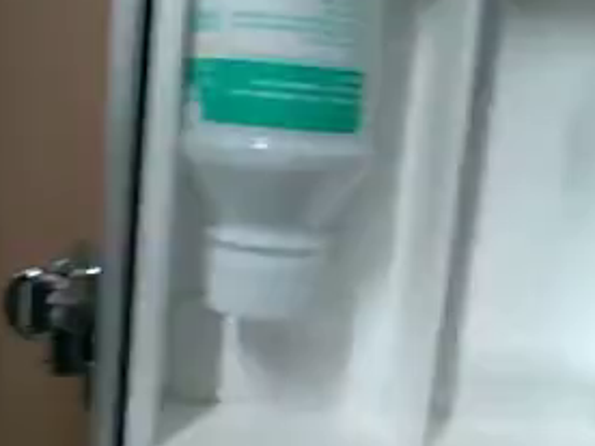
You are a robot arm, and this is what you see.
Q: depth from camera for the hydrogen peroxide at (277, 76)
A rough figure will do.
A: 0.18 meters
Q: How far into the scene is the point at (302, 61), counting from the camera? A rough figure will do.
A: 0.18 meters
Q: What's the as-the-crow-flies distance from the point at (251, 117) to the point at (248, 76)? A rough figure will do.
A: 0.01 meters
